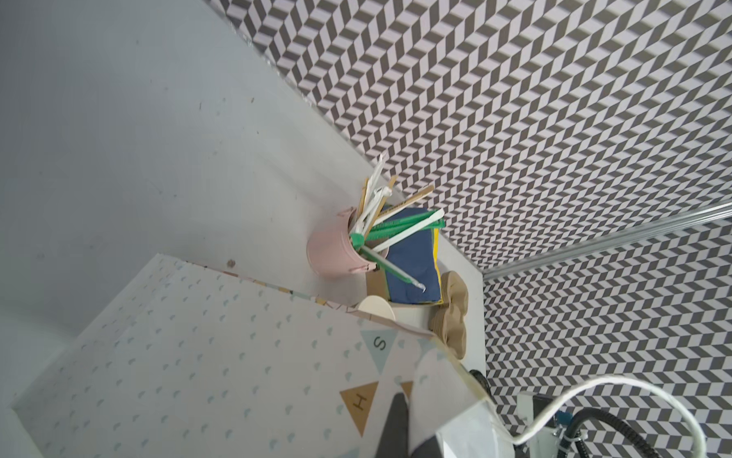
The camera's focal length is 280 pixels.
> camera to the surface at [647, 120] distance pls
It's roughly 20.3 in from the lens.
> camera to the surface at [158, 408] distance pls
It's roughly 5.7 in from the lens.
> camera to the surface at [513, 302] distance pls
It's roughly 35.2 in from the lens.
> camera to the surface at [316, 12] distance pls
It's roughly 20.2 in from the lens.
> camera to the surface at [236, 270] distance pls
It's roughly 16.8 in from the lens.
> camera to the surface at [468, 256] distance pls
It's roughly 38.1 in from the lens.
